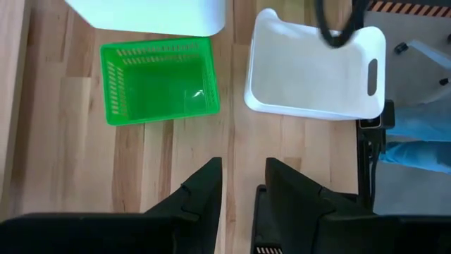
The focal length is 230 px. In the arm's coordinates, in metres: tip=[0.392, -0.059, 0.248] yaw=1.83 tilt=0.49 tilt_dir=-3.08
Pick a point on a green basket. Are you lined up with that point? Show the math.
Green basket: at (160, 87)
Spot straight below the gripper: (217, 162)
Offset right in the picture: about -0.093 m
Offset up in the picture: about 0.122 m
Picture right, in the arm's axes = (cos(yaw), sin(yaw)) = (cos(1.83), sin(1.83)) = (-0.256, 0.967)
Picture up, in the arm's axes = (-sin(yaw), cos(yaw)) = (-0.967, -0.256)
Move = offset right * picture right + offset up * picture up = -0.093 * (-0.256, 0.967) + 0.122 * (-0.967, -0.256) = (-0.094, -0.121) m
Goal = tip + move = (0.392, -0.059) + (-0.094, -0.121) = (0.298, -0.180) m
Distance to move = sqrt((-0.094)^2 + (-0.121)^2) = 0.153 m
Lined up (within 0.02 m)? 0.153 >= 0.02, so no
